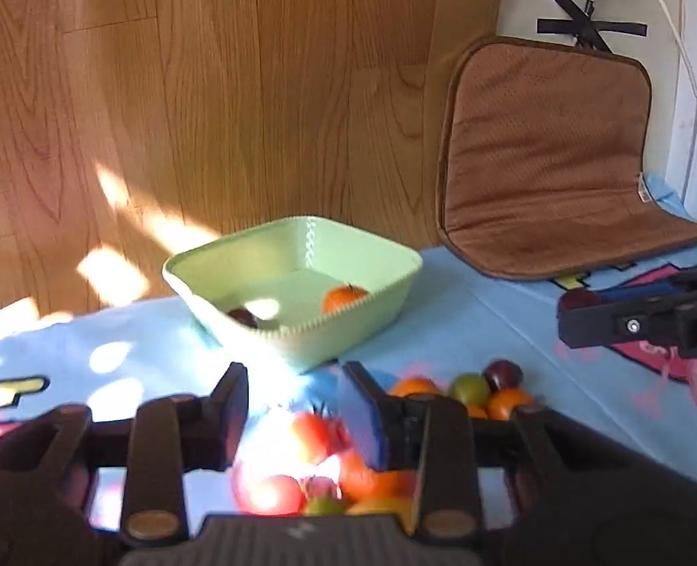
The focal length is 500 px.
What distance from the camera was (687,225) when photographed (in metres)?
0.571

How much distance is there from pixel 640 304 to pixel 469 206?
40.1 centimetres

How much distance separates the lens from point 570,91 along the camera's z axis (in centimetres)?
55.6

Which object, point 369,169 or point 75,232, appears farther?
point 369,169

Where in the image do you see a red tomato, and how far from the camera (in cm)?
[310, 435], 28.2 cm

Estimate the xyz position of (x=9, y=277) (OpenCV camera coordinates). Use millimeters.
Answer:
(-347, -2, 433)

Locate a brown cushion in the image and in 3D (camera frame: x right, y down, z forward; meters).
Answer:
(546,172), at (0.255, -0.137, 0.600)

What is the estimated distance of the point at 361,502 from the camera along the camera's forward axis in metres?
0.235

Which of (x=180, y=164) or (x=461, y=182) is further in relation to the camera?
(x=461, y=182)

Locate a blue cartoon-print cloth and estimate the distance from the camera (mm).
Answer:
[525, 334], 399 mm

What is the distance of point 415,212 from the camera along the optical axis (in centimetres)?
57.9

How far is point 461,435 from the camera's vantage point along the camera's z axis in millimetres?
91

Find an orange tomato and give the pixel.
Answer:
(343, 297)

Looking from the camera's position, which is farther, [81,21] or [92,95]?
[92,95]

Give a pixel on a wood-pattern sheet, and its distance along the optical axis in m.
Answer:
(154, 31), 0.380 m

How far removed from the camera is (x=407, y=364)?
1.219 feet

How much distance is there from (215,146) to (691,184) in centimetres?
74.5

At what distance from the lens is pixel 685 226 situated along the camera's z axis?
22.27 inches

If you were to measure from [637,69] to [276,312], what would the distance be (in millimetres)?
605

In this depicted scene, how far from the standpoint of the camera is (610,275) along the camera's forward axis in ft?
1.570

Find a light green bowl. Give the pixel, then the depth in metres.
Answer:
(323, 341), 0.351 metres

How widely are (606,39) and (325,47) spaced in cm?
41.7

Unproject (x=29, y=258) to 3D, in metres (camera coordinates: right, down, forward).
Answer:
(-0.323, -0.022, 0.439)
